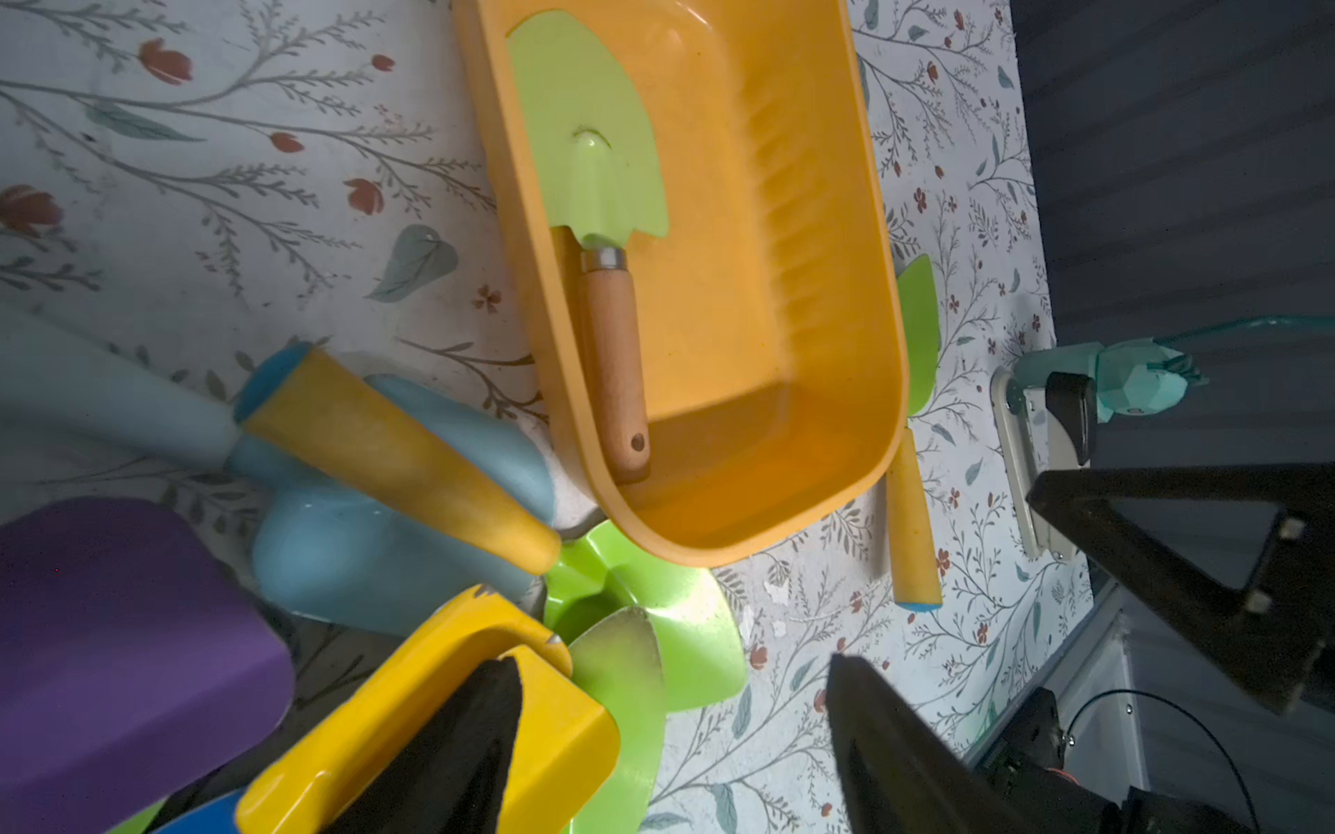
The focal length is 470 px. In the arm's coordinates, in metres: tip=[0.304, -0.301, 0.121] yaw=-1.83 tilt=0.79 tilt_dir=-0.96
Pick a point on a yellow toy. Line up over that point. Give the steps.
Yellow toy: at (558, 741)
Going straight down, the gripper lands at: (524, 582)
Gap right in the image ≈ 0.008 m
Gap up in the image ≈ -0.051 m
Image right, in the arm's axes = (cos(yaw), sin(yaw)) = (cos(-1.83), sin(-1.83)) = (-0.256, -0.967)
Image up, in the arm's axes = (-sin(yaw), cos(yaw)) = (0.967, -0.256)
Move = gap right · image right + gap up · image up = 0.008 · (-0.256, -0.967) + (-0.051) · (0.967, -0.256) = (-0.051, 0.005) m
Target = tip + move = (0.304, -0.301) + (-0.051, 0.005) = (0.253, -0.296) m
Distance to move = √((-0.051)² + 0.005²) = 0.051 m
Lined up already (within 0.02 m)? 0.051 ≥ 0.02, so no
